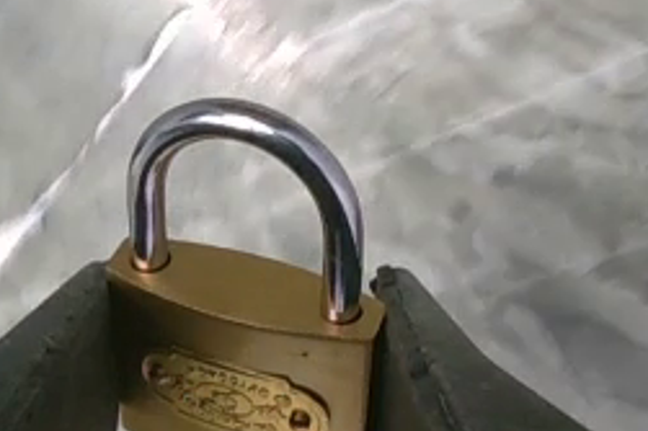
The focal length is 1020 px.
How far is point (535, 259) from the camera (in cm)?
20.8
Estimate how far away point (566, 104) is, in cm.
19.9
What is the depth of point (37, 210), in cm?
24.1
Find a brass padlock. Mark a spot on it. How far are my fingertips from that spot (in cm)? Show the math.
Where the fingertips would meet: at (248, 286), depth ≈ 14.9 cm
Brass padlock: at (246, 347), depth ≈ 12.6 cm
Forward = object depth - fingertip depth = 12.6 - 14.9 = -2.3 cm
Right of the fingertips ≈ 0.1 cm
Down from the fingertips ≈ 0.5 cm
Distance = √(forward² + right² + down²) = √((-2.3)² + 0.1² + 0.5²) = 2.4 cm
